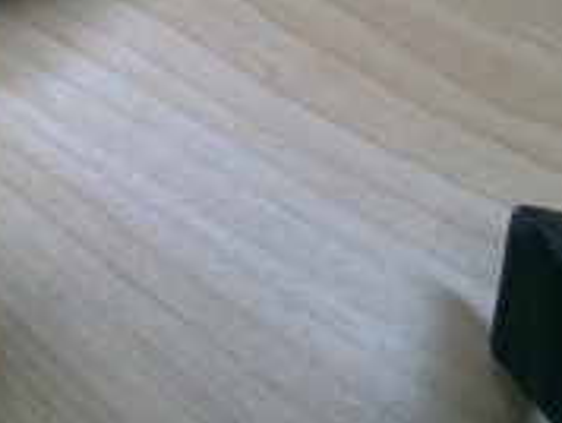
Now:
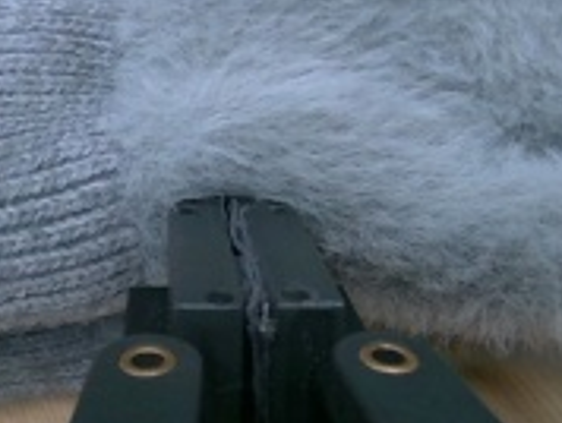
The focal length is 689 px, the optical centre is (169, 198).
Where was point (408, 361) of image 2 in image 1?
on the gripper
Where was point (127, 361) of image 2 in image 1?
on the gripper
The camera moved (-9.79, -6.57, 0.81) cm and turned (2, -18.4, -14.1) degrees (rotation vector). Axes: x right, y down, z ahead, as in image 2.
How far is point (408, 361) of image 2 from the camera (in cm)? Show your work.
In image 1: it moves with the camera, so can't triangulate
Depth by eye ≈ 6.5 cm
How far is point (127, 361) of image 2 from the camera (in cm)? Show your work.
In image 1: it moves with the camera, so can't triangulate
Depth by eye ≈ 6.7 cm
